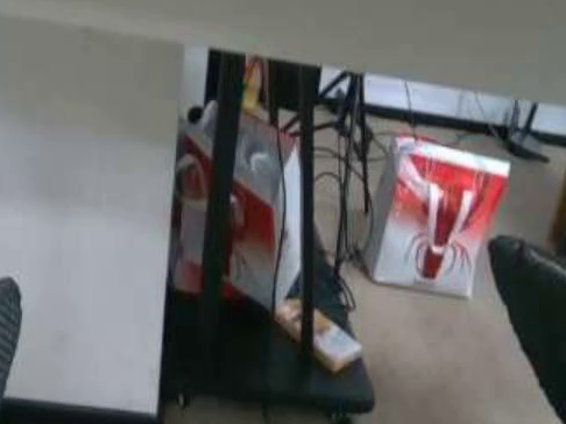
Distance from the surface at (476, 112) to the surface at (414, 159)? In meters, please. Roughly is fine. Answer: It's about 1.70 meters.
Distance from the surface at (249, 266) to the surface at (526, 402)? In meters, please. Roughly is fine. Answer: It's about 0.69 meters.
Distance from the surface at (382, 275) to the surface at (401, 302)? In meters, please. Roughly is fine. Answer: It's about 0.08 meters.
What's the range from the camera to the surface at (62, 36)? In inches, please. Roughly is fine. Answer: Approximately 30 inches.
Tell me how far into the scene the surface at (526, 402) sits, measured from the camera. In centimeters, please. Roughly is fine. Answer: 135 centimeters, roughly.
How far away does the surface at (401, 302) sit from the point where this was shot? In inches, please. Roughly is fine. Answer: Close to 62 inches.
